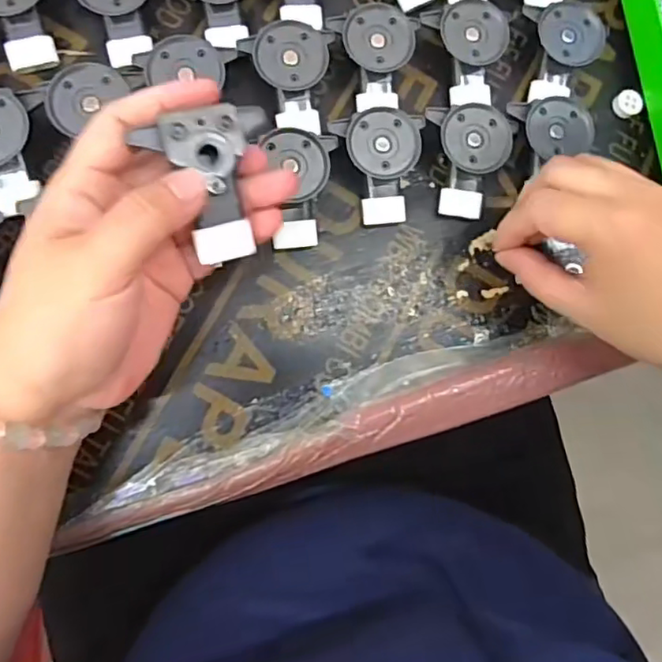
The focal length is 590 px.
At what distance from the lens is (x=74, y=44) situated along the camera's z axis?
338mm

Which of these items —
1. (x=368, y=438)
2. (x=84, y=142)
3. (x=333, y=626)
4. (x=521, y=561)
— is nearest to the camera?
(x=84, y=142)

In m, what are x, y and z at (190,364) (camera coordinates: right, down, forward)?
(-0.079, 0.016, 0.347)

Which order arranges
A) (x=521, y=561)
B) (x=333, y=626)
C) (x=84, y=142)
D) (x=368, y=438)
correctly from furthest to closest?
(x=521, y=561) → (x=368, y=438) → (x=333, y=626) → (x=84, y=142)

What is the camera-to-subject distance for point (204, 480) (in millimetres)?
344

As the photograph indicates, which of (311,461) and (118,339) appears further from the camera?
(311,461)

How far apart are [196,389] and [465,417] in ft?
0.511

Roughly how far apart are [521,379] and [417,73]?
204mm

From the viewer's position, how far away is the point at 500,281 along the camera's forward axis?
368 mm

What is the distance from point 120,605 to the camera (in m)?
0.446

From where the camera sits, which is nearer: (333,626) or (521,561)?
(333,626)

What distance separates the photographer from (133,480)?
0.340m

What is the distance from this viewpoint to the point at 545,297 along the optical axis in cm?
30.8

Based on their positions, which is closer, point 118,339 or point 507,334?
point 118,339

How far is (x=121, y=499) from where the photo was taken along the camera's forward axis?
13.38 inches

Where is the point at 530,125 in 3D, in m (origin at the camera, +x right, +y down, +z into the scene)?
(0.123, -0.128, 0.345)

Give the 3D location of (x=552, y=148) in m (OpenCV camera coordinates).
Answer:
(0.136, -0.113, 0.347)

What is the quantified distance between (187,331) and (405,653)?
0.191 metres

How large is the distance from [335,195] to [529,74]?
15.5 centimetres

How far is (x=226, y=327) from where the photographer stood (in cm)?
34.9

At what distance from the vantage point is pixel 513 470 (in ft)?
1.631

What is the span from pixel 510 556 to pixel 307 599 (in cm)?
14.6

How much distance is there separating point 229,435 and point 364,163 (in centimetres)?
17.2
